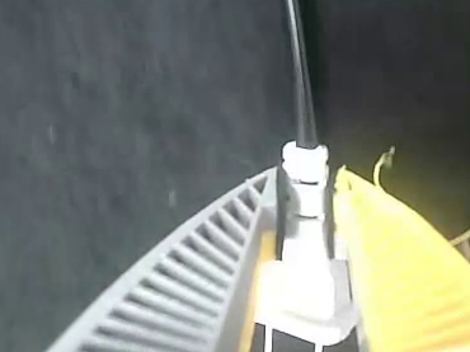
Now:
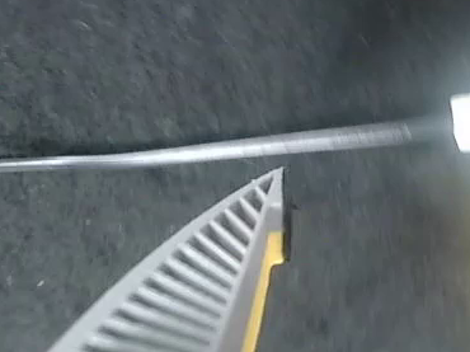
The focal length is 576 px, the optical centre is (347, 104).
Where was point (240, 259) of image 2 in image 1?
on the gripper
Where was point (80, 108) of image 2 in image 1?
out of view
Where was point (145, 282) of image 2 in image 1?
on the gripper
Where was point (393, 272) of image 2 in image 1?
out of view
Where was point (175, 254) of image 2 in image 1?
on the gripper
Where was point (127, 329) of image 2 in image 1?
on the gripper
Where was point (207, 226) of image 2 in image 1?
on the gripper
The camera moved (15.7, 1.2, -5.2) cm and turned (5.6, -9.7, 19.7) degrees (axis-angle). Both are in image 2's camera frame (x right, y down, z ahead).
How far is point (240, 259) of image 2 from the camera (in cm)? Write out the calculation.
Match in image 1: it moves with the camera, so can't triangulate
Depth: about 10.0 cm
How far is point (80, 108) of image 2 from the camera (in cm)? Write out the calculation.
Match in image 1: out of view, so can't triangulate
Depth: about 16.4 cm
